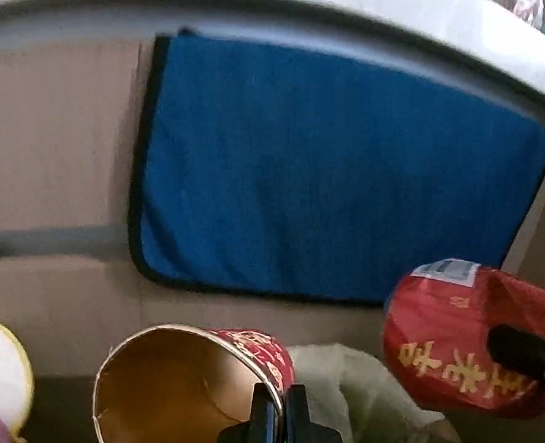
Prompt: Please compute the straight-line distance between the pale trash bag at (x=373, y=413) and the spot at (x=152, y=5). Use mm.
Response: About 364 millimeters, straight-line.

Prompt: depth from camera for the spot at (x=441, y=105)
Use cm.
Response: 26.9 centimeters, roughly.

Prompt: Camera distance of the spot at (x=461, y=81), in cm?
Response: Close to 28.0 centimeters.

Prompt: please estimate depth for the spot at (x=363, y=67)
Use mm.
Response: It's roughly 245 millimeters from the lens.

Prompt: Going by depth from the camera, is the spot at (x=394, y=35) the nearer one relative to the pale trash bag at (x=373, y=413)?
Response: Yep.

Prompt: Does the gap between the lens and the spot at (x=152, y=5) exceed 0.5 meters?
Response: Nope.

